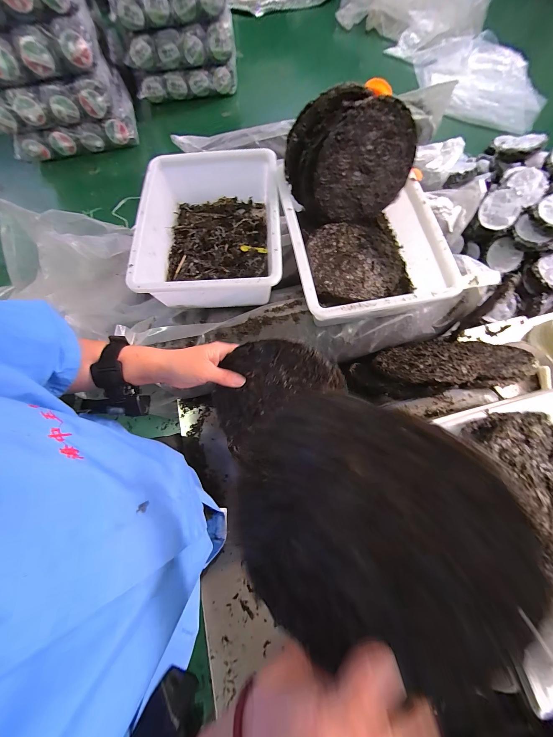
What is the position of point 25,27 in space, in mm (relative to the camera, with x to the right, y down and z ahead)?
(-1033, -1403, 1066)

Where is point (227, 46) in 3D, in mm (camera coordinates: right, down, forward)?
(-302, -1997, 1606)

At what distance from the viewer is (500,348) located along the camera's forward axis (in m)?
0.62

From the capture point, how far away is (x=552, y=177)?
3.852 feet

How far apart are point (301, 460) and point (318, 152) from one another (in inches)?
21.19

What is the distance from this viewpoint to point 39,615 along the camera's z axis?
0.509 ft

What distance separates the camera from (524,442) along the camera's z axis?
329 mm

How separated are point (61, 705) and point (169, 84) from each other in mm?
2514

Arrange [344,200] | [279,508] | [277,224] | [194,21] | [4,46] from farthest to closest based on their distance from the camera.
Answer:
1. [194,21]
2. [4,46]
3. [344,200]
4. [277,224]
5. [279,508]

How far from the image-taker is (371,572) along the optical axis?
6.76 inches

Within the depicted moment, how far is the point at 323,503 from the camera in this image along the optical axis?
18.7cm

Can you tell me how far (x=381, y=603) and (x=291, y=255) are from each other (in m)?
0.62

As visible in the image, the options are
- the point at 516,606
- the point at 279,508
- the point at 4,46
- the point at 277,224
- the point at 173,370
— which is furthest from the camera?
the point at 4,46

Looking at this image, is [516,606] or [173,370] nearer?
[516,606]

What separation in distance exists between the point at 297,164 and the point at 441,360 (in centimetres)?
47.2

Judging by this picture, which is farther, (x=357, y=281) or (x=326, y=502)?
(x=357, y=281)

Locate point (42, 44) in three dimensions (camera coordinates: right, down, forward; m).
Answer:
(-1.012, -1.401, 1.121)

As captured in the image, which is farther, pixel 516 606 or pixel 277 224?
pixel 277 224

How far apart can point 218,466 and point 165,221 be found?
1.854ft

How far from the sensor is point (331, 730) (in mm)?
152

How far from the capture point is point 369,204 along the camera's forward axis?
0.55 m

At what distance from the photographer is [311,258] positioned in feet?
1.74

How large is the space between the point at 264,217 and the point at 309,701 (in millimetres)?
741
